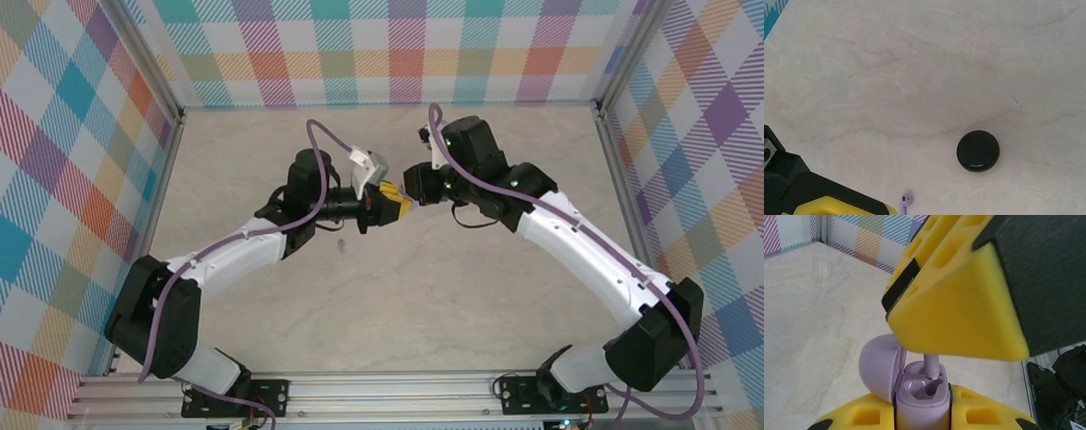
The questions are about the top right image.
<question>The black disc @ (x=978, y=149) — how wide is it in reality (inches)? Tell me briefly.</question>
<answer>The black disc @ (x=978, y=149): about 1.9 inches.</answer>
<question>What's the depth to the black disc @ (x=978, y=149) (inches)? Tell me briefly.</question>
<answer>Maybe 14.2 inches.</answer>
